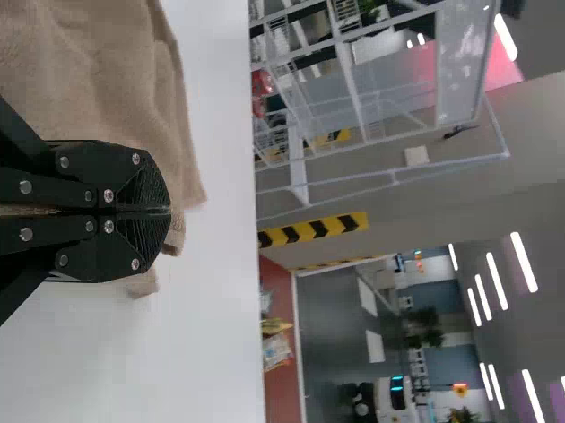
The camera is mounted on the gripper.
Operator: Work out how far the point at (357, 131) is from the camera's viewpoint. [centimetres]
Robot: It's 236.1 centimetres away.
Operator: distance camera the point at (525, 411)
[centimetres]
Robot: Its depth is about 660.8 centimetres.
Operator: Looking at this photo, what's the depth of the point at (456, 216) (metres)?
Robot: About 2.119 metres.
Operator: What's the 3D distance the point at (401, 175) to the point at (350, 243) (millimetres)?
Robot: ~595 millimetres
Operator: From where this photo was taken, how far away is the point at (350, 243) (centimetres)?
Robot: Its depth is about 244.5 centimetres.
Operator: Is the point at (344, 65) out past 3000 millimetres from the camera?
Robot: no
